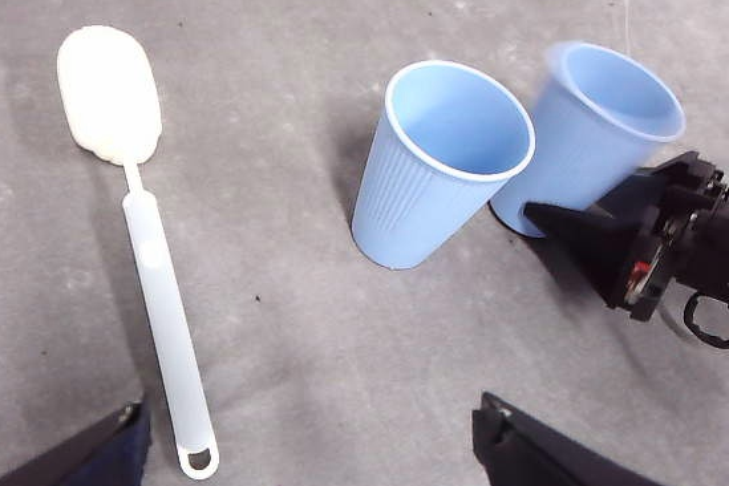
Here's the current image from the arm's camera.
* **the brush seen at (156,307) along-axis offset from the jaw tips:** 18.6cm
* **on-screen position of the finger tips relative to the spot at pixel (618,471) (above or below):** above
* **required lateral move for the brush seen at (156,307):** left
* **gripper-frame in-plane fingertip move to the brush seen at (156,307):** 8.5cm to the left; 4.8cm down
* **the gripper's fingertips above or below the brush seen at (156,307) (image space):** below
